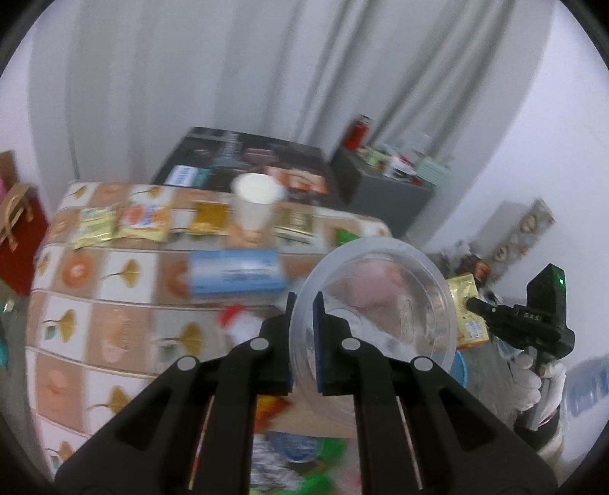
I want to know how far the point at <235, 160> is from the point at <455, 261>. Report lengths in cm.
148
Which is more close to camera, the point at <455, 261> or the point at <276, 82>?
point at <276, 82>
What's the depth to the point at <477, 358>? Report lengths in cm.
94
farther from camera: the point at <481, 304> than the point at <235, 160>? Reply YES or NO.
NO.
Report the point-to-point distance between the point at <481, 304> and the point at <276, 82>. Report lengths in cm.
97
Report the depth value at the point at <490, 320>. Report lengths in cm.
21
